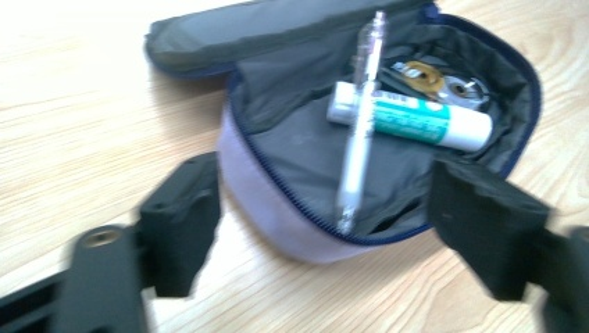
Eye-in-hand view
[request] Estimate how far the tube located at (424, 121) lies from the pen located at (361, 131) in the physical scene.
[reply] 5.0 cm.
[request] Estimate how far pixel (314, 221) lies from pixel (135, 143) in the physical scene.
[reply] 12.0 cm.
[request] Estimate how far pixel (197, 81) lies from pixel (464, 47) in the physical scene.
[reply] 20.7 cm.
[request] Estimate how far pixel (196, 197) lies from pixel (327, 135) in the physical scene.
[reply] 12.4 cm.
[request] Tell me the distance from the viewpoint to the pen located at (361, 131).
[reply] 15.7 cm.
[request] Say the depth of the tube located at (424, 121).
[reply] 18.1 cm.
